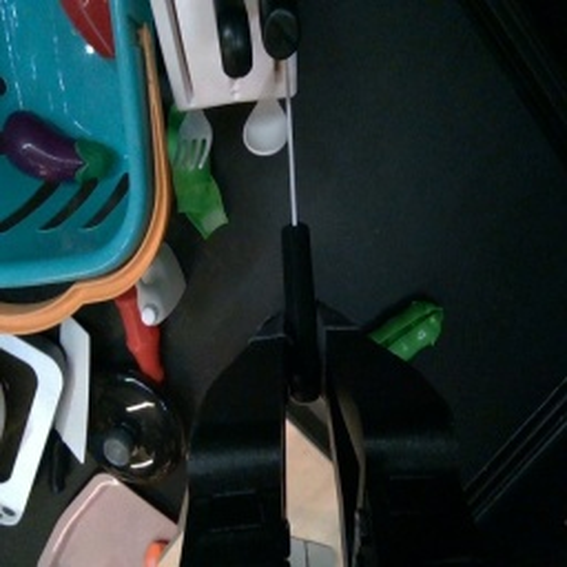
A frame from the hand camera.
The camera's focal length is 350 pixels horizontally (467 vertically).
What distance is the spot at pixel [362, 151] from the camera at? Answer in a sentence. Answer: It's roughly 297 mm from the lens.
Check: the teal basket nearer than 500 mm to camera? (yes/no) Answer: Yes.
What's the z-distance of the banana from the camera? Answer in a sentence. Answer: No banana in view, so I can't say.
